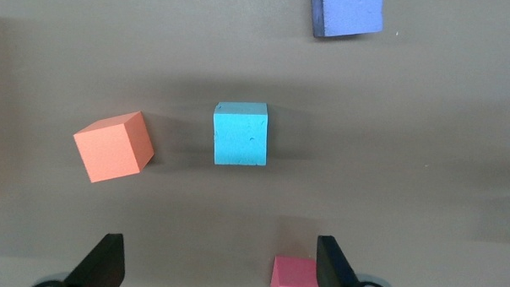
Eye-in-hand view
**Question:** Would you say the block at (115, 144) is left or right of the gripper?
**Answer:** It's left for the block at (115, 144).

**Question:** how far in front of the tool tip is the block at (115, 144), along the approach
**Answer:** Approximately 7.8 inches.

